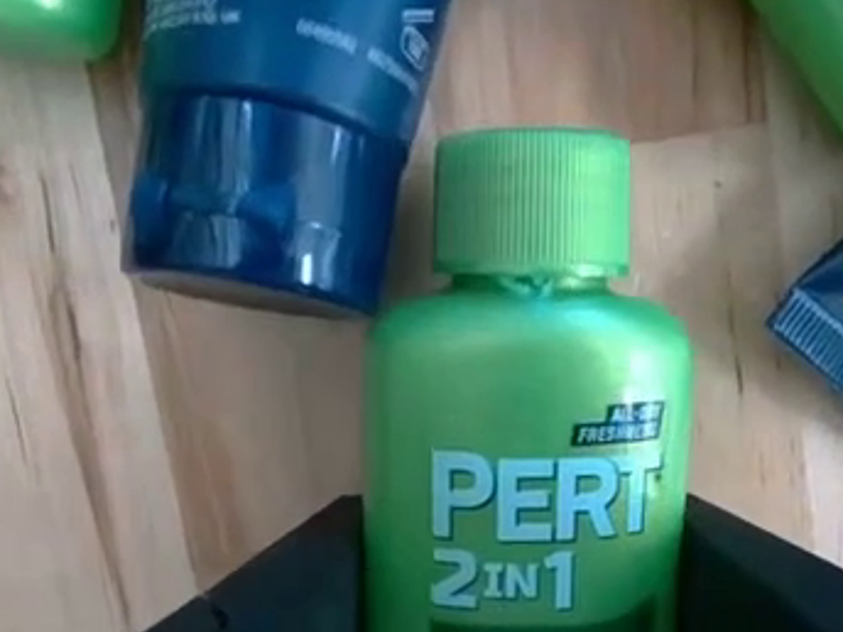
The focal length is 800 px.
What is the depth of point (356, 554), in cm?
9.2
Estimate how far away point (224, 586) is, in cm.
7.6
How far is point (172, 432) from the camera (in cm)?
10.8
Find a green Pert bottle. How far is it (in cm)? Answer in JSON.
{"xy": [528, 368], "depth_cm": 8.1}
